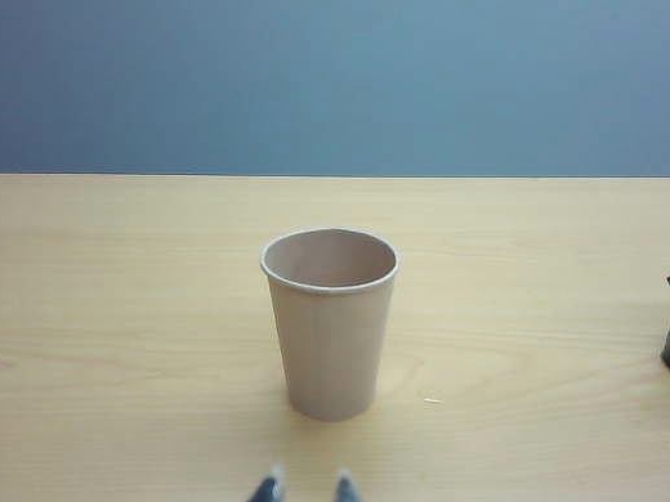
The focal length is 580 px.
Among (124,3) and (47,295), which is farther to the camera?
(124,3)

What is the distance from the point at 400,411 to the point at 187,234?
311 mm

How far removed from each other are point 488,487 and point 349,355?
0.096 m

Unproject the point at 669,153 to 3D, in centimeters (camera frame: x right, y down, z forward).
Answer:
(41.0, -11.9, 70.5)

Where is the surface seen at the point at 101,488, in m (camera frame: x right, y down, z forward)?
(-0.116, 0.118, 0.294)

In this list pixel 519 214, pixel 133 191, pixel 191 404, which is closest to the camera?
pixel 191 404

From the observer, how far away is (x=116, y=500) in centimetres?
28.8

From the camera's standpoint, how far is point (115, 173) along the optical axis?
0.737 meters

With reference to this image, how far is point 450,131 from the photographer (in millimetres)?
701

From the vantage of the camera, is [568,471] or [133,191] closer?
[568,471]

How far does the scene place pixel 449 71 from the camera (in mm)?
670

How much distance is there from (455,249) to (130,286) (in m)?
0.283

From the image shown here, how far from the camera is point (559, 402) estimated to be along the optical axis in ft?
1.128

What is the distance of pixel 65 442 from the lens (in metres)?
0.324

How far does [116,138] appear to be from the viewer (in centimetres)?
71.7

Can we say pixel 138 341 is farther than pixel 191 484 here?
Yes

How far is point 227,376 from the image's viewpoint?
0.372 metres

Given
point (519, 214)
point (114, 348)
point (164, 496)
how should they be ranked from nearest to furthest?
point (164, 496)
point (114, 348)
point (519, 214)

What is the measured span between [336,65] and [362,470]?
493 mm

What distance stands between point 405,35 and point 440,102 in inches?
3.35

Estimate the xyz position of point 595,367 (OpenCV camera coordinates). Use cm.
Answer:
(17.0, 7.6, 37.3)

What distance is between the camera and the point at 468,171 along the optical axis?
0.723 m

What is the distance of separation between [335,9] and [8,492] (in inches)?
21.34
